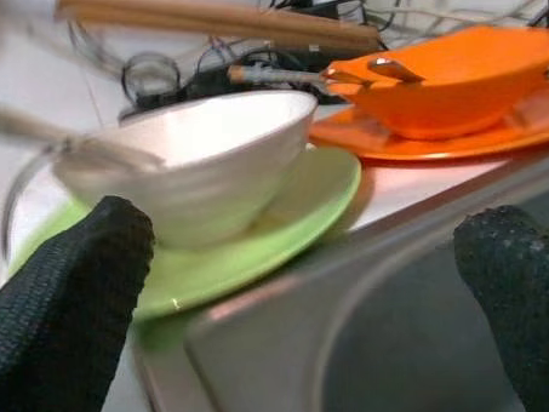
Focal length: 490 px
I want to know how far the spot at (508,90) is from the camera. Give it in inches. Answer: 12.7 inches.
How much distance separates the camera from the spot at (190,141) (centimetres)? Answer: Somewhere near 35.4 centimetres.
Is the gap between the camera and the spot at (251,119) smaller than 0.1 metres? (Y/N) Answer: N
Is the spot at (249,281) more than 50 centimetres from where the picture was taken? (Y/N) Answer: N
